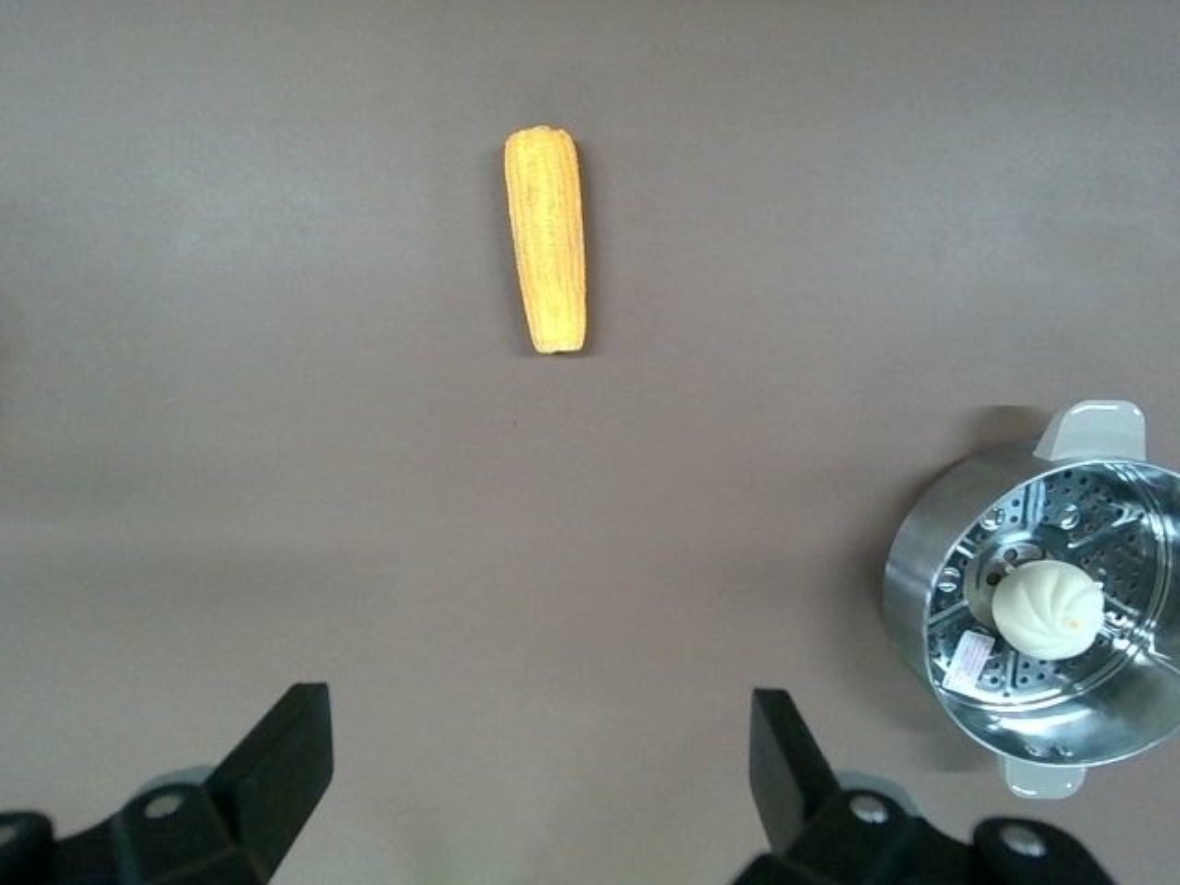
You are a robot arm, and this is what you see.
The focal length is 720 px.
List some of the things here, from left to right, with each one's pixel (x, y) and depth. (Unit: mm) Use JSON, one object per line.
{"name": "yellow corn cob", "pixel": [541, 163], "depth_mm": 481}
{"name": "metal steamer pot", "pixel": [1085, 498], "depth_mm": 578}

